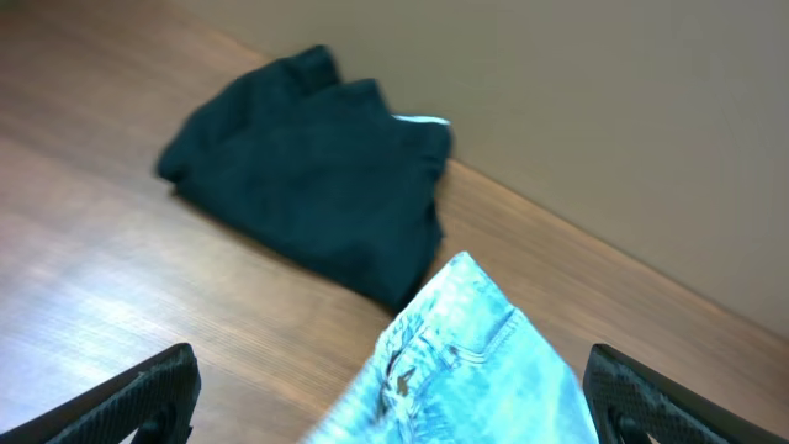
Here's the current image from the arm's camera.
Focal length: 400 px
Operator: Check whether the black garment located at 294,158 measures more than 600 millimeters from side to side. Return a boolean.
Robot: False
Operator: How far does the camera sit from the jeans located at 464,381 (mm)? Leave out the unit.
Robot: 402
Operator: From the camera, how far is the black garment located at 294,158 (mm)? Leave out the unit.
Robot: 423
